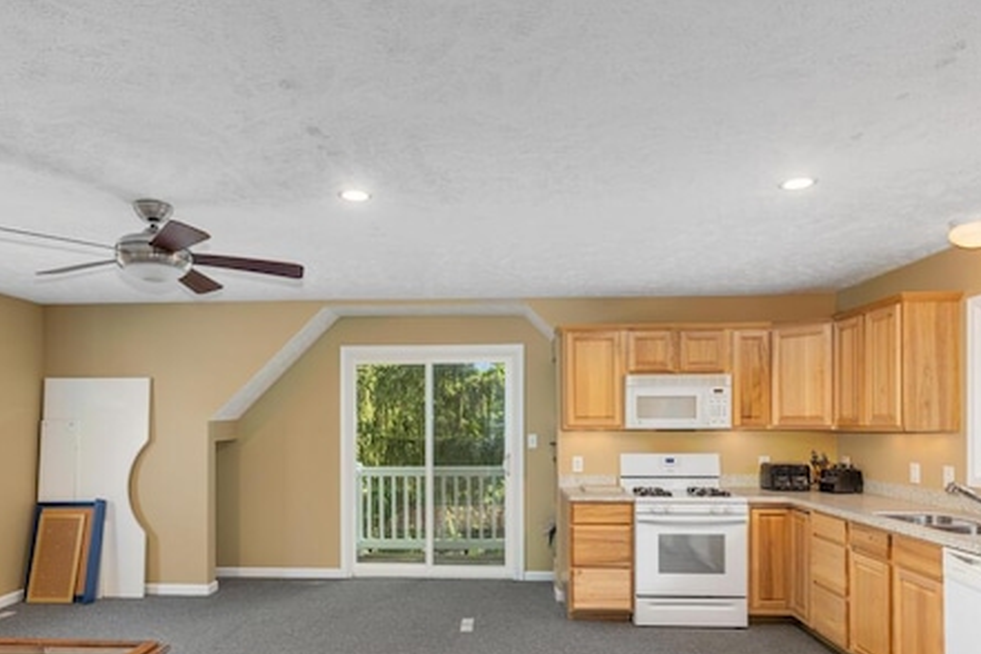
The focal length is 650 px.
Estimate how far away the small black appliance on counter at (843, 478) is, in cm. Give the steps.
Endpoints: (817, 479), (864, 479)
Real span ≈ 34.8 cm
Span in pixels = 864 - 817 = 47 px
Distance from the camera = focal length · real span / span in pixels = 650 · 34.8 / 47 = 481.3 cm
